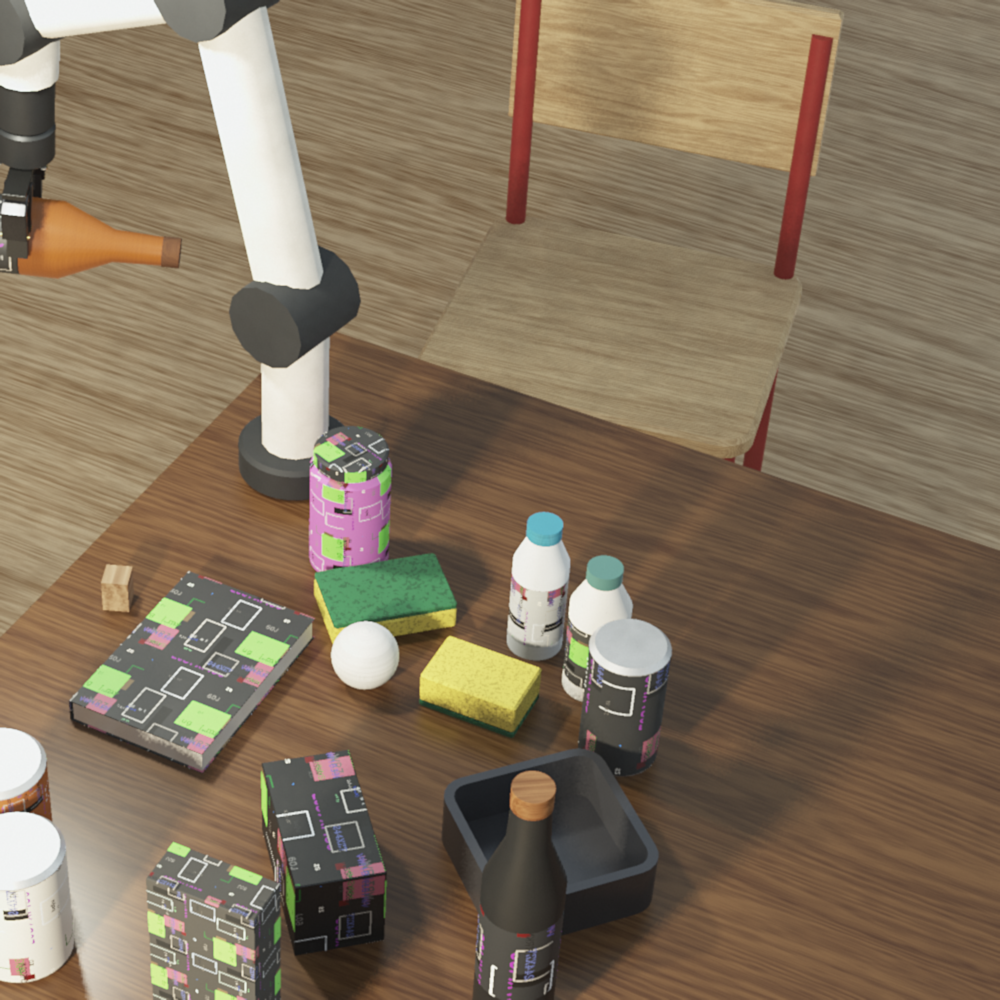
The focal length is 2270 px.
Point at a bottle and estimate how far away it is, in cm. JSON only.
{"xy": [539, 590], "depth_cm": 191.0}
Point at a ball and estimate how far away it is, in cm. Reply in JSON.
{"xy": [365, 655], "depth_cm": 188.4}
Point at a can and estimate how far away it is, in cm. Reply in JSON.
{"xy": [625, 694], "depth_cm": 179.5}
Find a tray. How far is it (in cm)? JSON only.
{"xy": [582, 835], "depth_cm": 180.3}
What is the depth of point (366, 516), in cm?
197.3
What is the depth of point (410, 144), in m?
4.191
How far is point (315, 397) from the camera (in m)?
2.066
